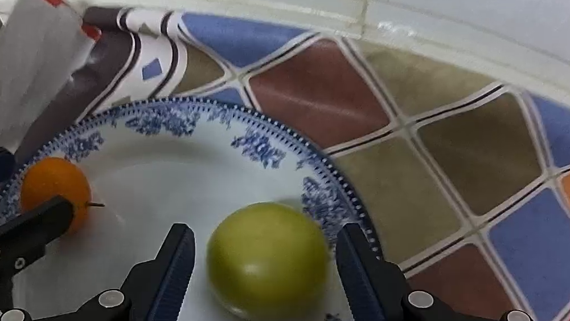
Q: If this photo were flipped upside down, would the smaller orange at pixel (49, 178) appear above the big yellow-green fruit at pixel (267, 255)? Return JSON.
A: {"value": "no"}
Q: Sliding the camera sideways to centre the smaller orange at pixel (49, 178), which way should it move, left or right? Return JSON.
A: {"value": "left"}
Q: If the smaller orange at pixel (49, 178) shifted slightly left in the frame, would the horizontal distance between the smaller orange at pixel (49, 178) and the big yellow-green fruit at pixel (267, 255) shrink? Return JSON.
A: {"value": "no"}
